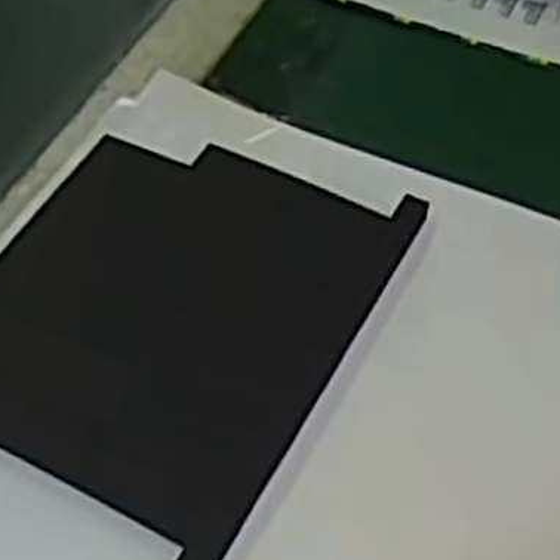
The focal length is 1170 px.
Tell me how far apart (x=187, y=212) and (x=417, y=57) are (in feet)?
0.471

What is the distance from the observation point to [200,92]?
502mm

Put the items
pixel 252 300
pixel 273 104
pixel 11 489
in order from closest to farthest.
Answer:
pixel 11 489, pixel 252 300, pixel 273 104

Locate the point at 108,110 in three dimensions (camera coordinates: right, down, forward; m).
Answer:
(-0.074, -0.073, 0.502)

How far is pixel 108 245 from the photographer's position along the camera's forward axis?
449mm

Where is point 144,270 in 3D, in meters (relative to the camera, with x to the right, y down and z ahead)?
(-0.052, -0.004, 0.447)

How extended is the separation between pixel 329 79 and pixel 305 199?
87 millimetres

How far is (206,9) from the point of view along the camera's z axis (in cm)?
54.6

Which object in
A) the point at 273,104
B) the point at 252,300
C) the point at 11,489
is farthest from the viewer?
the point at 273,104

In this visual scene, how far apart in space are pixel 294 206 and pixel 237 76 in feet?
0.290

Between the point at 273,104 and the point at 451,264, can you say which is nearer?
the point at 451,264

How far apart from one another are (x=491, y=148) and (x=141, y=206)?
5.82 inches

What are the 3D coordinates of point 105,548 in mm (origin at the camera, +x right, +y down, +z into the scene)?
(-56, 86, 378)

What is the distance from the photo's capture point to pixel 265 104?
1.675ft

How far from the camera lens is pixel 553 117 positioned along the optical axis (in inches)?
19.73

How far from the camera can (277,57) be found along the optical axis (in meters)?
0.528

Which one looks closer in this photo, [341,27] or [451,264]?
[451,264]

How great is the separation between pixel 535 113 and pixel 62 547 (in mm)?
268

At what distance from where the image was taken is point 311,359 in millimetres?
430

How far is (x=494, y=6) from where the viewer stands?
0.549 m

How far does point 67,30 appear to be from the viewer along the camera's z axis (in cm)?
64.6

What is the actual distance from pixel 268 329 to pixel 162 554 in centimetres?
9.7
